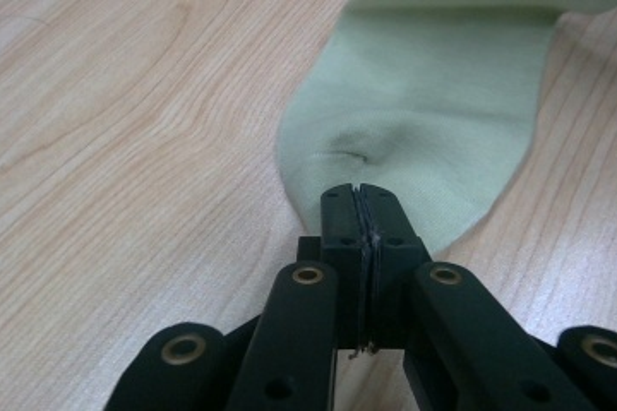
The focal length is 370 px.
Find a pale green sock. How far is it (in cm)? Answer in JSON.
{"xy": [410, 119], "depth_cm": 11.1}
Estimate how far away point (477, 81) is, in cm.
13.5
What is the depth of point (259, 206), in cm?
12.0
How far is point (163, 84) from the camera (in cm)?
14.6
